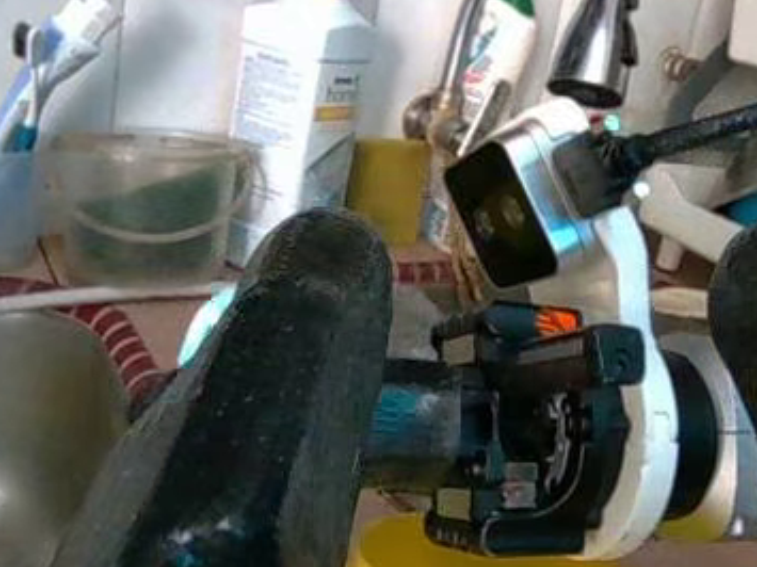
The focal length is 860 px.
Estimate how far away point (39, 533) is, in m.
0.515
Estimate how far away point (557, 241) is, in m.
0.232
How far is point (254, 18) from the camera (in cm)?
58.4
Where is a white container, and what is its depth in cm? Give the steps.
Location: (305, 39)
Opposite edges: (236, 104), (355, 117)
Size in pixels = sqrt((355 - 236)^2 + (117 - 104)^2) = 120 px
Physical size: about 8.3 cm
Depth = focal length * physical size / size in pixels = 860 * 8.3 / 120 = 59.5 cm
